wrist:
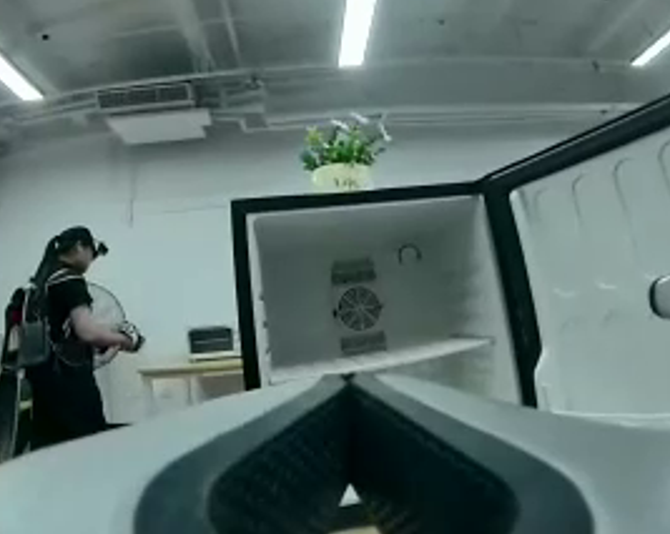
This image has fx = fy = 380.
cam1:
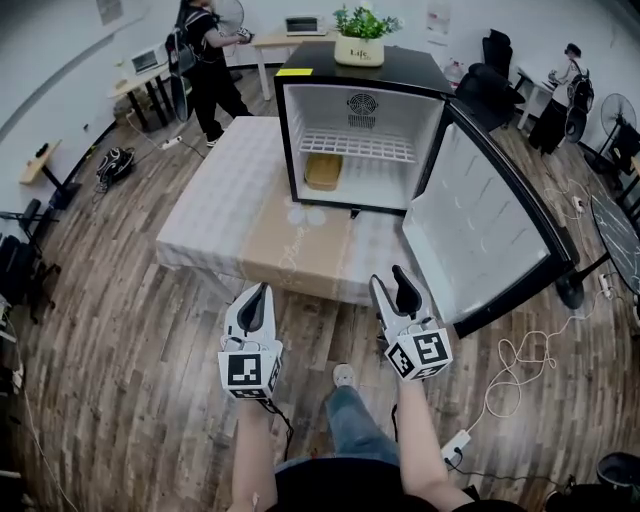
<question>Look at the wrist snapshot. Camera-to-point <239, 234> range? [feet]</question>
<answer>Point <239, 234> sits about 1.7 ft away.</answer>
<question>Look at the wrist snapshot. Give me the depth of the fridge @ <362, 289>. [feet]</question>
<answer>Depth: 2.5 ft.</answer>
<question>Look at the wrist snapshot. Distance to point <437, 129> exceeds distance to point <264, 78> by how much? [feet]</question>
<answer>1.8 ft more distance.</answer>
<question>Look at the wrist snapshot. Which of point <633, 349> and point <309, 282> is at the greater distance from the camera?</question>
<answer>That would be point <309, 282>.</answer>
